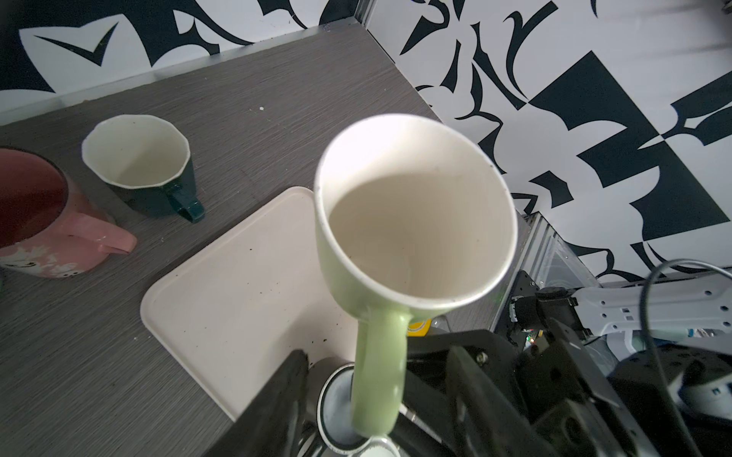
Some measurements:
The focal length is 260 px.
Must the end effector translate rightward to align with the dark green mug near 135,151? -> No.
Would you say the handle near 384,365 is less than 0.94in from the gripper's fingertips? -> Yes.
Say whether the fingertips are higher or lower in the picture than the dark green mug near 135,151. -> Lower.
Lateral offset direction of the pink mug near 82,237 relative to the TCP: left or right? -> Left.
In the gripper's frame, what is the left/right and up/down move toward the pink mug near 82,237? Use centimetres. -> Left by 25.8cm, then down by 2.8cm.
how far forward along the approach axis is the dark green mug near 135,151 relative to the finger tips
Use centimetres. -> Around 23.7cm.
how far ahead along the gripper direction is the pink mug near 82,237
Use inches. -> Around 5.4in.
